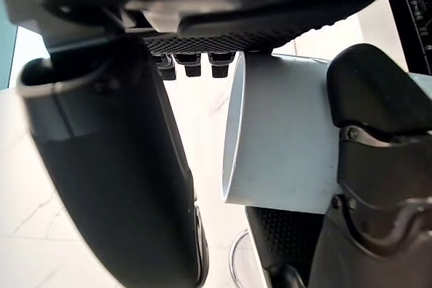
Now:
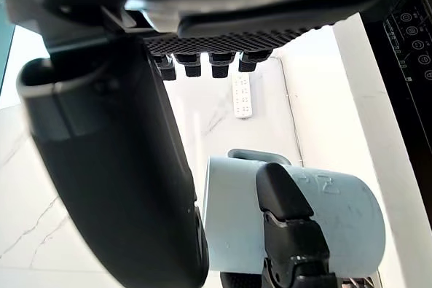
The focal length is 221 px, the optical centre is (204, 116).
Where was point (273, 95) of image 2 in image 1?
hidden
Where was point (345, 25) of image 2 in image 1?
out of view
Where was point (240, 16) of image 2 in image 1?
on the gripper
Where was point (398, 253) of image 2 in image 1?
hidden
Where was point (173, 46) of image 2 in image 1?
on the gripper
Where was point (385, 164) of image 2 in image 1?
hidden
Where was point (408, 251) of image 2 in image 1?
hidden
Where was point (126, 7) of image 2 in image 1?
on the gripper
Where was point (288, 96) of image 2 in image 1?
hidden
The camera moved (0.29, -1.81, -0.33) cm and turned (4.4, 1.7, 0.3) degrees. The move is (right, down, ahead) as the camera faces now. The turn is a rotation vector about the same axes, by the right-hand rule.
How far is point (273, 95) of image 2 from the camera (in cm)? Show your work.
Same point in image 1: hidden, so can't triangulate
Depth ~ 87.7 cm
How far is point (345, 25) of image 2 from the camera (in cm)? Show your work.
Same point in image 1: out of view, so can't triangulate
Depth ~ 32.6 cm
